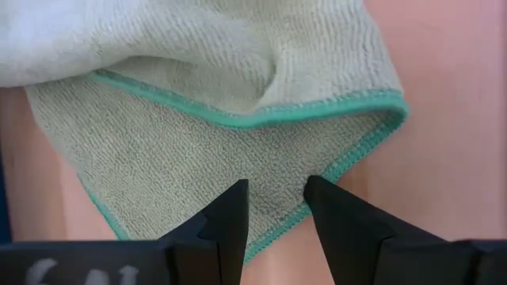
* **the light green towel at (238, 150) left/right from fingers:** Left: 1.8 cm
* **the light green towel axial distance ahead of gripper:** 1.4 cm
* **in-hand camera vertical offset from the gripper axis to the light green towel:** Up: 1.2 cm
